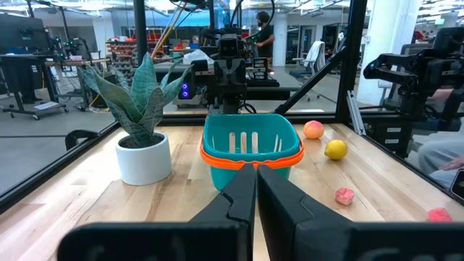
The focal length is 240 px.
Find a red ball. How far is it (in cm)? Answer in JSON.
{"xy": [313, 129], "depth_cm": 62.3}
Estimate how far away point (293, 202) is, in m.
0.068
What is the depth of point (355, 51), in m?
0.684
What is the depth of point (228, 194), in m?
0.074
